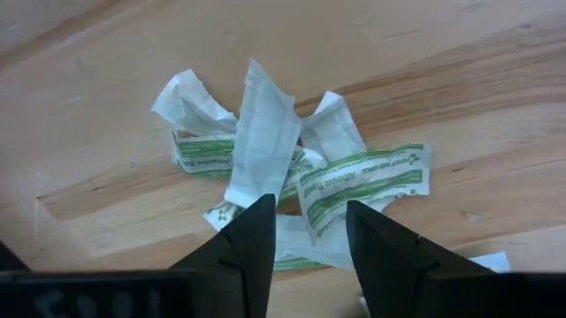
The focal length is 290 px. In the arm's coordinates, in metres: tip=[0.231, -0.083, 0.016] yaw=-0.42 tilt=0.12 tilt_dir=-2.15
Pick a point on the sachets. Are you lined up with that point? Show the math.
Sachets: pixel (363, 180)
Where the gripper would land: (310, 202)
Error right in the picture ≈ 0.020 m
Error up in the picture ≈ 0.008 m
Picture right, in the arm's axes = (cos(yaw), sin(yaw)) = (cos(-0.42), sin(-0.42)) = (0.913, -0.408)
Picture up, in the arm's axes = (-sin(yaw), cos(yaw)) = (0.408, 0.913)
Move = error right × picture right + error up × picture up = 0.020 × (0.913, -0.408) + 0.008 × (0.408, 0.913) = (0.022, -0.001) m
Target = tip + move = (0.231, -0.083) + (0.022, -0.001) = (0.253, -0.084) m
Distance to move = √(0.022² + (-0.001)²) = 0.022 m
Lined up (within 0.02 m)? 0.022 ≥ 0.02, so no
